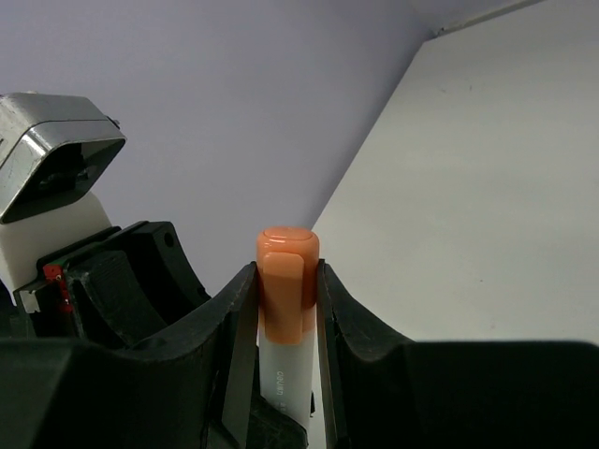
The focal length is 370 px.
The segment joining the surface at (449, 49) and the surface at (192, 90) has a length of sixteen inches.
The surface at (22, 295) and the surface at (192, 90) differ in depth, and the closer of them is the surface at (22, 295).
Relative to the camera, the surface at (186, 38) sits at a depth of twenty-one inches.
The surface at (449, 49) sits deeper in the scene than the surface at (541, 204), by ten inches.
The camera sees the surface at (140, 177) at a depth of twenty-one inches.
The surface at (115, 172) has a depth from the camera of twenty-one inches.
